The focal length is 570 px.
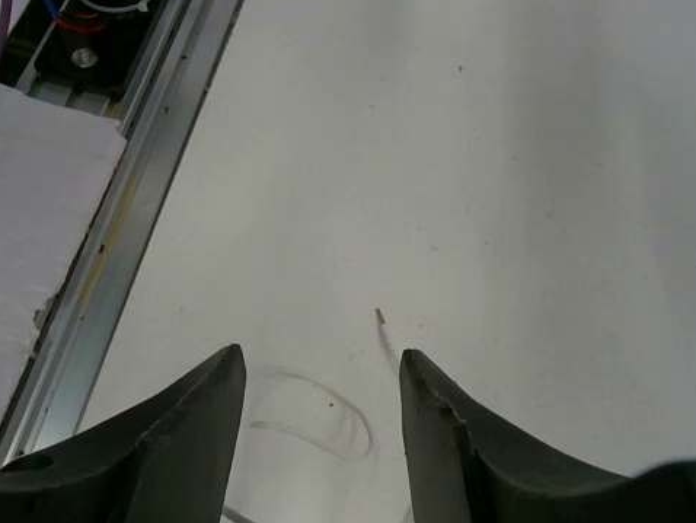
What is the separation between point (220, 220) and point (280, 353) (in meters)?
0.111

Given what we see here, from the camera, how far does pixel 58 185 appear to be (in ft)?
1.348

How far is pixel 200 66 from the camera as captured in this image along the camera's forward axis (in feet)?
1.630

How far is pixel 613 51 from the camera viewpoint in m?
0.597

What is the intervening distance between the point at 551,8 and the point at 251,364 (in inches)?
19.54

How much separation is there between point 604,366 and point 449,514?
0.379m

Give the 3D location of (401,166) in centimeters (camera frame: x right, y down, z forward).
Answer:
(4.3, -7.7, 47.6)

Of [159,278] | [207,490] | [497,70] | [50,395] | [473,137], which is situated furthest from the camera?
[497,70]

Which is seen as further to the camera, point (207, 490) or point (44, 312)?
point (44, 312)

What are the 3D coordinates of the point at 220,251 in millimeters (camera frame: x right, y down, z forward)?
(-91, -7, 409)

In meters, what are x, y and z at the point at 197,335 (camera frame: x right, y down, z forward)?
(-0.100, 0.050, 0.377)

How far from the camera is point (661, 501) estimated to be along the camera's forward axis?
0.116ft

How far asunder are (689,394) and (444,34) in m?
0.385

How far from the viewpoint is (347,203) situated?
0.449 metres

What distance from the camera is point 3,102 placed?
1.436 ft

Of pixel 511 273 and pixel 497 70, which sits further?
pixel 497 70

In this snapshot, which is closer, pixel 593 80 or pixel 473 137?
pixel 473 137

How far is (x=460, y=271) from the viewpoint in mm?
438

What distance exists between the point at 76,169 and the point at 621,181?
0.452 m

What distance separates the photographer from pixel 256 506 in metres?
0.333

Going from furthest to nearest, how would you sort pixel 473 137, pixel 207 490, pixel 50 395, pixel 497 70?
pixel 497 70 → pixel 473 137 → pixel 50 395 → pixel 207 490

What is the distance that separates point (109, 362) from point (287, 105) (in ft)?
0.830

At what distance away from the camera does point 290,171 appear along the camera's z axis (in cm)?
45.4
